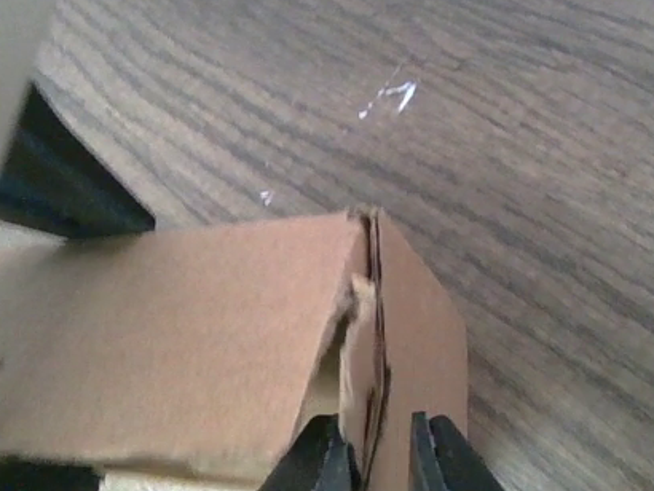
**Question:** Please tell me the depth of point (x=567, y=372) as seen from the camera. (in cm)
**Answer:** 17.5 centimeters

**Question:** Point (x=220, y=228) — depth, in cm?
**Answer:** 12.2 centimeters

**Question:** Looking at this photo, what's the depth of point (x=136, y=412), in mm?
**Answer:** 93 millimeters

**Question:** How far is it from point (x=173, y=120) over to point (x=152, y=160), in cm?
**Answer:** 1.9 centimeters

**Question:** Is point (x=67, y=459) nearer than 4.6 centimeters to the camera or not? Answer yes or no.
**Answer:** No

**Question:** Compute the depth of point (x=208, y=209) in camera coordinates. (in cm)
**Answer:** 24.2 centimeters

